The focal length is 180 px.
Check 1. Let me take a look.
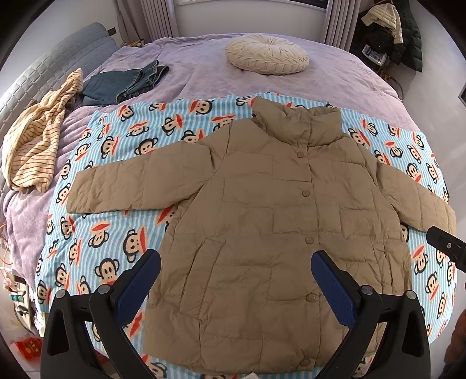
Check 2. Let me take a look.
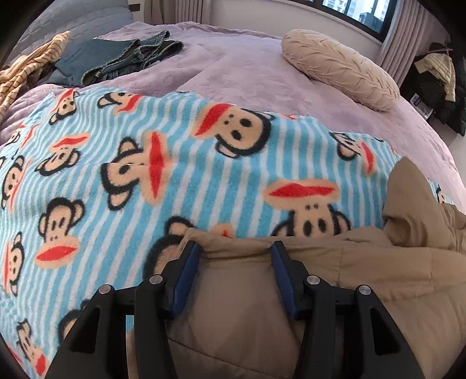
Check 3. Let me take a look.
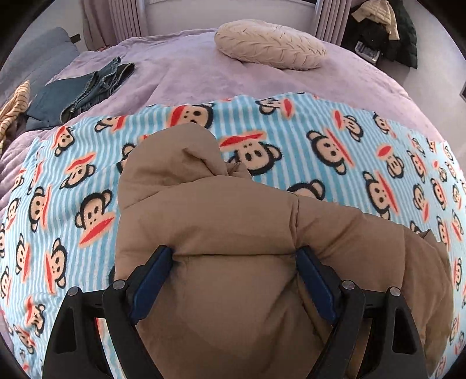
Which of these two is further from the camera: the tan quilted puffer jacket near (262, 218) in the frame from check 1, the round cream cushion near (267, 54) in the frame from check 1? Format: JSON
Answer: {"result": "round cream cushion"}
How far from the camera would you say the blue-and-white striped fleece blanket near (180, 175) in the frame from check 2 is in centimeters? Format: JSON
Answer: {"result_cm": 13.9}
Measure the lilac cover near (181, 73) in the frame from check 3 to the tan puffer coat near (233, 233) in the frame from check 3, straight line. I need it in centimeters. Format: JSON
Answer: {"result_cm": 45.9}
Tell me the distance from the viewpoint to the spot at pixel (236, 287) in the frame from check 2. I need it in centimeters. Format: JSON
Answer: {"result_cm": 11.6}
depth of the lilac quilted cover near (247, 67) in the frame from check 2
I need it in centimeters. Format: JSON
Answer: {"result_cm": 29.9}
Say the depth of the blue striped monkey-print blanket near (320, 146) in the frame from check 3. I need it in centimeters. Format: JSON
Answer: {"result_cm": 24.1}
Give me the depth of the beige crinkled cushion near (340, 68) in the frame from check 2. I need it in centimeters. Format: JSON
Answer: {"result_cm": 25.2}
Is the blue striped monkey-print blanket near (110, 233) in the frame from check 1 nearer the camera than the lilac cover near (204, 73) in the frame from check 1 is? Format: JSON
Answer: {"result": true}
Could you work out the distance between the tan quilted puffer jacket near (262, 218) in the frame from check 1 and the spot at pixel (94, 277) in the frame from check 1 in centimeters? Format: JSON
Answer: {"result_cm": 41.6}
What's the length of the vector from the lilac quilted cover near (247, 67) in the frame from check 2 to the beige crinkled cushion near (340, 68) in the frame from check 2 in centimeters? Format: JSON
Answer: {"result_cm": 20.0}
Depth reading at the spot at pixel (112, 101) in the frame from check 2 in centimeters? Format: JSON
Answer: {"result_cm": 16.2}
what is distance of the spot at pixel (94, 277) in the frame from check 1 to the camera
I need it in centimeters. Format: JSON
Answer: {"result_cm": 30.0}
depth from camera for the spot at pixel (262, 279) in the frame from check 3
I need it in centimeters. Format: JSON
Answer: {"result_cm": 9.4}
